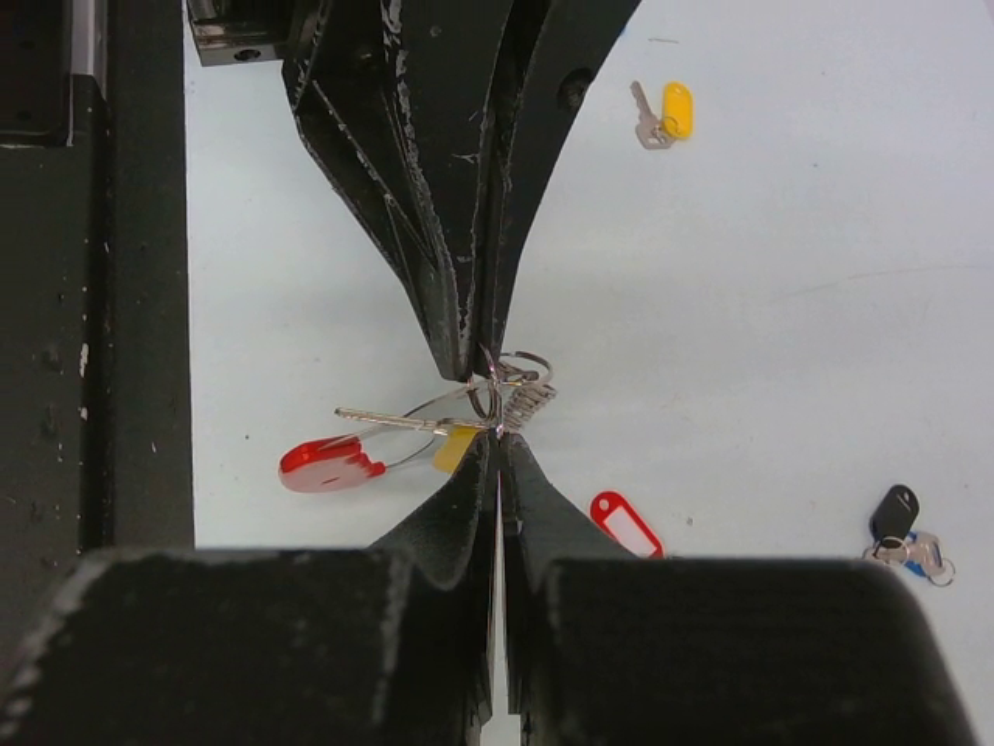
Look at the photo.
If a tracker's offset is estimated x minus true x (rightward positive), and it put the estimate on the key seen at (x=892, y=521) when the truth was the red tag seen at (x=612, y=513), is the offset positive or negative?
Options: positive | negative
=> positive
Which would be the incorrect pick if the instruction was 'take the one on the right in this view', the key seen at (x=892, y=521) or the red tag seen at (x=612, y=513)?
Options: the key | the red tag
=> the red tag
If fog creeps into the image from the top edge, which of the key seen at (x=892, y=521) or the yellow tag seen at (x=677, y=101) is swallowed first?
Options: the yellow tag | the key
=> the yellow tag
